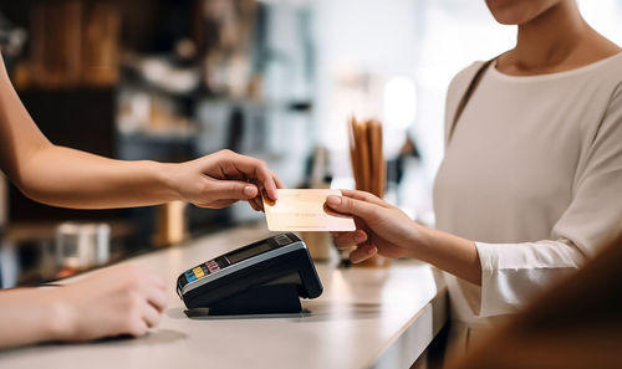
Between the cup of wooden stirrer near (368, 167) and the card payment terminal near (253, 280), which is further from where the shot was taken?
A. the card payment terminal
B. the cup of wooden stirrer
B
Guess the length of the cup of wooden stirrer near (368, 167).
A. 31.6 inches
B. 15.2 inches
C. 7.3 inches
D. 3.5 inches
C
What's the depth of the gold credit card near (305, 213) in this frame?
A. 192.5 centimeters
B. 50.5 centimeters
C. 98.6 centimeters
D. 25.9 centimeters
C
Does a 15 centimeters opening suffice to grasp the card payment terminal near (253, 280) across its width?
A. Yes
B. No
A
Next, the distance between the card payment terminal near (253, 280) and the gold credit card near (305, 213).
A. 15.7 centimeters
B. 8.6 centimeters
B
